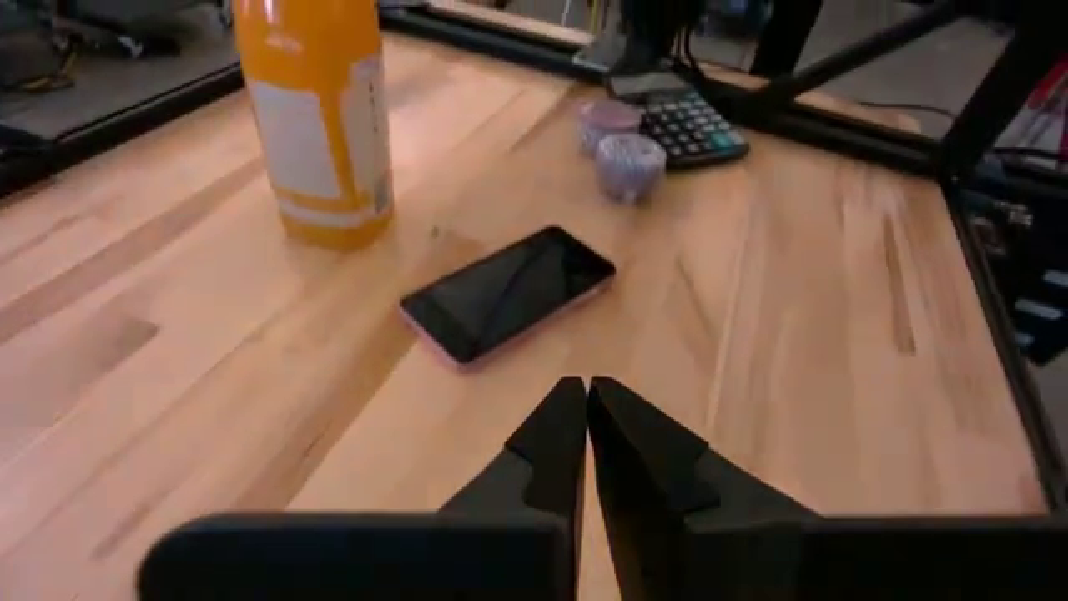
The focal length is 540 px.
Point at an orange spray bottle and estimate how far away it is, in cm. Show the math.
Position in the image: (319, 117)
Endpoints: (257, 126), (385, 115)
Apparent span = sqrt((385 - 257)^2 + (126 - 115)^2) = 128 px
True span: about 8.3 cm
Distance = focal length * true span / apparent span = 540 * 8.3 / 128 = 35.0 cm
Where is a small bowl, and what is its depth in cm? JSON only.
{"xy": [626, 159], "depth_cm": 49.4}
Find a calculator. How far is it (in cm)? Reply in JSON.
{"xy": [693, 124], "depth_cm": 62.9}
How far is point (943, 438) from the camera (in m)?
0.37
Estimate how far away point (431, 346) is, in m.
0.36
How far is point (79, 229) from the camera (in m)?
0.39
